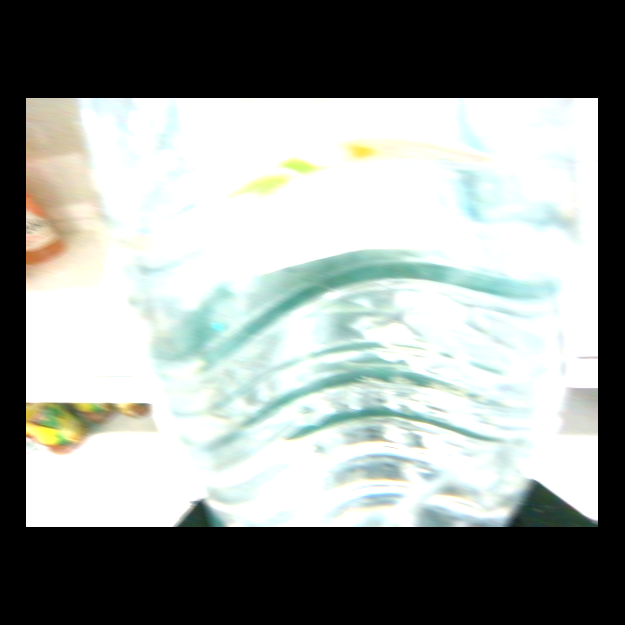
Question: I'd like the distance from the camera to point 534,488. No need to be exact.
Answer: About 7 centimetres.

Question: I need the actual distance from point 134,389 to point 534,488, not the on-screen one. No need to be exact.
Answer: About 35 centimetres.

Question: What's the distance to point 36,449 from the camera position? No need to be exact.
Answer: About 64 centimetres.

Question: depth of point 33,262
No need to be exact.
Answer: About 56 centimetres.

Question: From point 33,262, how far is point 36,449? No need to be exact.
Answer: About 34 centimetres.

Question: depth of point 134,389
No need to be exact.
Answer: About 34 centimetres.

